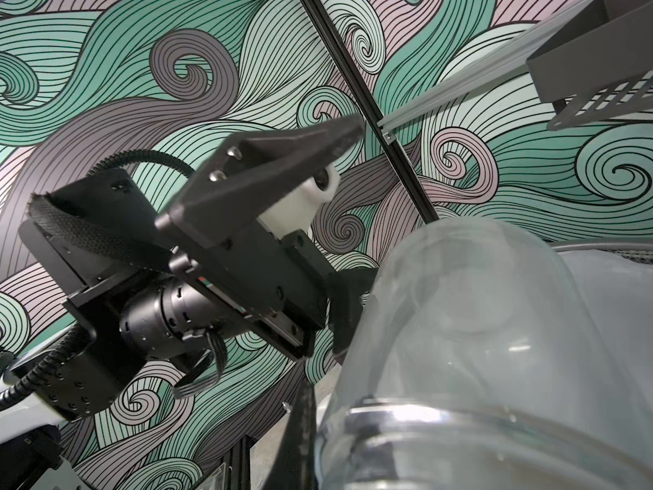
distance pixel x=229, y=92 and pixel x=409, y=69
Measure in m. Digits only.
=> 0.393
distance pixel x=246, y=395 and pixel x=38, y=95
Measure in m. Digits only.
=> 0.738
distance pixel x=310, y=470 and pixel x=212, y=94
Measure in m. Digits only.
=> 0.702
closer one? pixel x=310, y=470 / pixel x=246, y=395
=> pixel x=310, y=470
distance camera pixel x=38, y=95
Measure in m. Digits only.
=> 0.530
